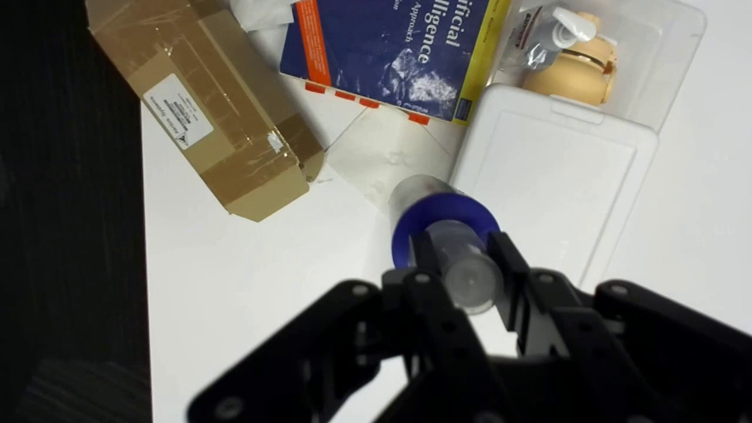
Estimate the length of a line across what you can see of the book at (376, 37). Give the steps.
True size ≈ 23.6 cm
Opposite edges: (294, 20), (492, 63)
Size in the image = √((492 − 294)² + (63 − 20)²) = 203 px
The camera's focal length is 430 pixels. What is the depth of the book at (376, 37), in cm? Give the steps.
Depth = focal length × true size / size in the image = 430 × 23.6 / 203 = 50.0 cm
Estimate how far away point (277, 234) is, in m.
0.61
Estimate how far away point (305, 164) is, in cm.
52.8
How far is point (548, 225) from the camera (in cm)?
49.5
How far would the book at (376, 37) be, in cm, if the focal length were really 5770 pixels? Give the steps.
Depth = focal length × true size / size in the image = 5770 × 23.6 / 203 = 670.8 cm
